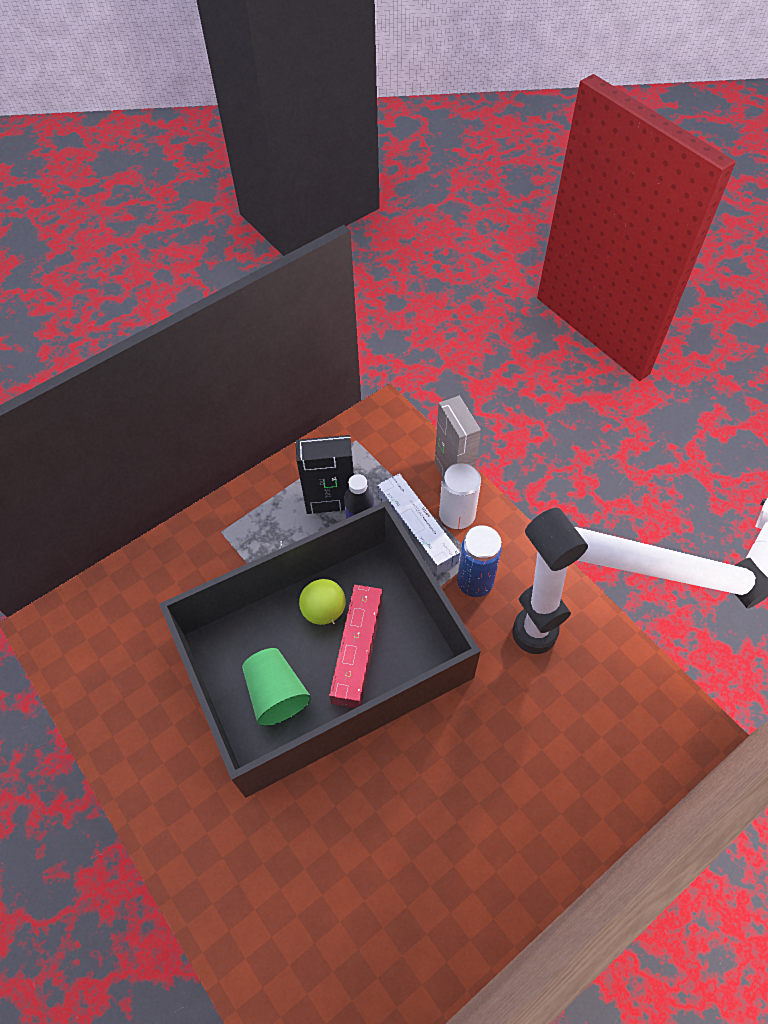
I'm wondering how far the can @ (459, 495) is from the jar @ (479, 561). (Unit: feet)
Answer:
0.4
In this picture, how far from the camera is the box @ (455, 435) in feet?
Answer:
4.4
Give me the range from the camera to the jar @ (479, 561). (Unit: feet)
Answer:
4.1
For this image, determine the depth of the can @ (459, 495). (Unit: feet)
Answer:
4.4
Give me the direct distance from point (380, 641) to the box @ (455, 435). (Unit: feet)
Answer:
1.2
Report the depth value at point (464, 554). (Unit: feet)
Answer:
4.2
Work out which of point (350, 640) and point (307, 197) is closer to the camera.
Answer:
point (350, 640)
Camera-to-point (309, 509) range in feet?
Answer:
4.8
